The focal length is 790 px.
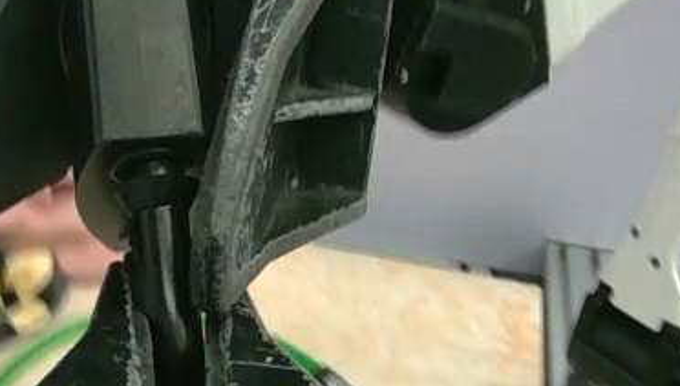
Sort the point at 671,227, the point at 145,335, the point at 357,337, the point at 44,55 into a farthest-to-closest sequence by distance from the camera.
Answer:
the point at 357,337
the point at 671,227
the point at 44,55
the point at 145,335

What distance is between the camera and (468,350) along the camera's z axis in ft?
2.312

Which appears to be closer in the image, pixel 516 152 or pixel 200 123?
pixel 200 123

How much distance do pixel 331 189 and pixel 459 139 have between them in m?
0.676

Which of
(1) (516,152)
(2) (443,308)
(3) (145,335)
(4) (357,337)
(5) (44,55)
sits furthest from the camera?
(1) (516,152)

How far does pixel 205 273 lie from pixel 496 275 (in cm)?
74.5

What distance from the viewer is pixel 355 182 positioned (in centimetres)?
17.0

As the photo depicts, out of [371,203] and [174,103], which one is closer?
[174,103]

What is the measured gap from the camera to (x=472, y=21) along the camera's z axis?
271 millimetres

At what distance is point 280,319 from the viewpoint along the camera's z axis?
0.713 metres

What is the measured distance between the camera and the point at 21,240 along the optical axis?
2.259 feet

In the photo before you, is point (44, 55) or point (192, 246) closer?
point (192, 246)

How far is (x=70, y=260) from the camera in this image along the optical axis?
0.722 meters

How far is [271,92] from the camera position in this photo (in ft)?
0.416

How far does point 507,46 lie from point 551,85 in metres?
0.530

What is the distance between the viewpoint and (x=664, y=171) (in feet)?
1.589

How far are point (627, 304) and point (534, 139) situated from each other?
334 millimetres

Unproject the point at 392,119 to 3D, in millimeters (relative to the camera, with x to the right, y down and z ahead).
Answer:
(49, -75, 834)

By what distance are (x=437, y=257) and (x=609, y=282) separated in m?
0.385

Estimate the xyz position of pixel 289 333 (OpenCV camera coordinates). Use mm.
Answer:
(-46, 123, 697)

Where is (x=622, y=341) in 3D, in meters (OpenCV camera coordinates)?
(0.165, 0.089, 0.513)

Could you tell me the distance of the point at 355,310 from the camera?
73.6 centimetres

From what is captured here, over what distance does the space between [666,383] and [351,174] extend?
38.6 cm
